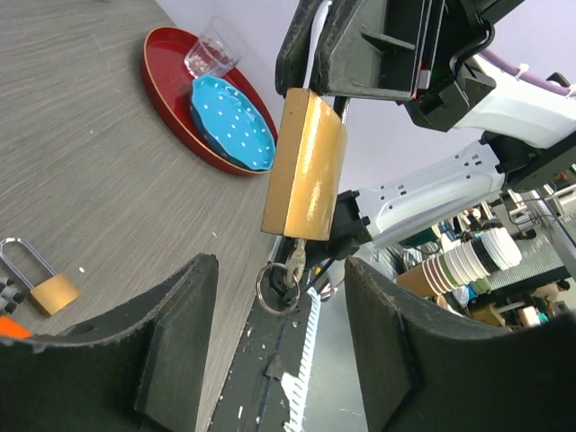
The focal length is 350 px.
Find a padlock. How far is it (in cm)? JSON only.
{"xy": [57, 292], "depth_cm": 29.0}
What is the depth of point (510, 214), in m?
0.924
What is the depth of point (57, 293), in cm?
28.9
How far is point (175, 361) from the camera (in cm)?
9.0
